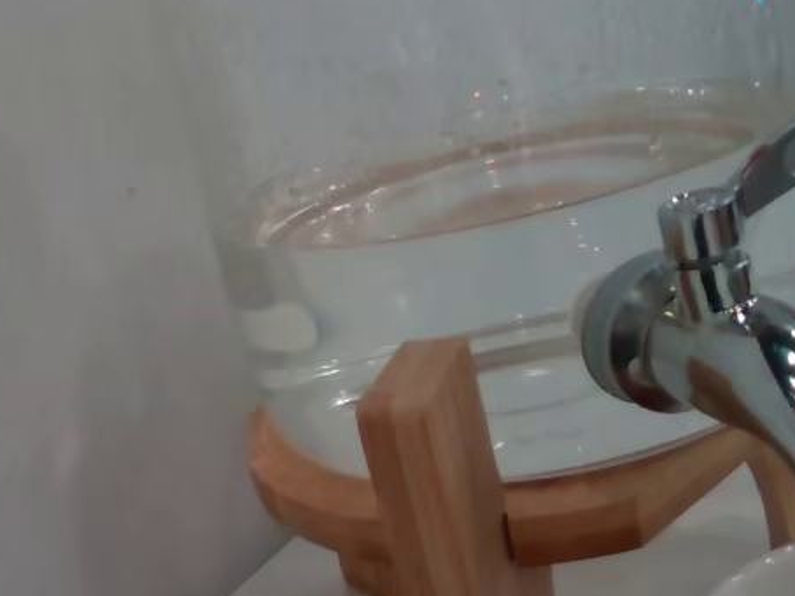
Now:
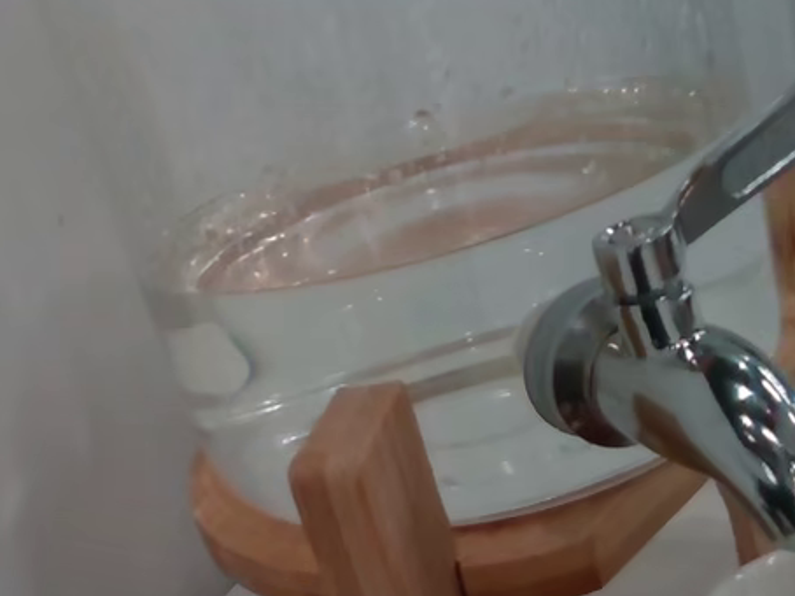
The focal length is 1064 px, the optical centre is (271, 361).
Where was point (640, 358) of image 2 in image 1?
[695, 322]
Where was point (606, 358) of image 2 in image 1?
[662, 325]
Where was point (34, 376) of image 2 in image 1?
[95, 337]
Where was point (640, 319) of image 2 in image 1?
[698, 284]
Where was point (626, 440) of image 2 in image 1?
[677, 404]
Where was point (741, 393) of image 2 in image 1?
[791, 359]
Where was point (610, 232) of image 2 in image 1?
[675, 200]
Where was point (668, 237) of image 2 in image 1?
[729, 207]
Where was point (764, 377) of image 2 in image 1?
out of view
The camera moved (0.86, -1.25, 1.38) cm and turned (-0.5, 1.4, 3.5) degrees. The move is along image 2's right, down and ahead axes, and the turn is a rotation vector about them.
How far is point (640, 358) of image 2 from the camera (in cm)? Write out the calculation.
Match in image 1: (695, 322)
Lens distortion: small
Without the rotation = (695, 322) rotated by (0.5, -1.4, -3.5) degrees = (662, 288)
Parallax in y = 288 − 358 = -70 px
Pixels from centre = 288 − 361 = -73 px
Depth = (focal length × move down − pixels from centre × move ahead) / parallax = (1064 × (-1.25) − (-73) × 1.38) / (-70) = (-1330 − (-100.74)) / (-70) = -1229.26 / (-70) = 17.6 cm
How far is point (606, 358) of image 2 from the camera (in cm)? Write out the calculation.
Match in image 1: (662, 325)
Lens distortion: small
Without the rotation = (662, 325) rotated by (0.5, -1.4, -3.5) degrees = (630, 293)
Parallax in y = 293 − 358 = -65 px
Pixels from centre = 293 − 361 = -68 px
Depth = (focal length × move down − pixels from centre × move ahead) / parallax = (1064 × (-1.25) − (-68) × 1.38) / (-65) = (-1330 − (-93.84)) / (-65) = -1236.16 / (-65) = 19.0 cm
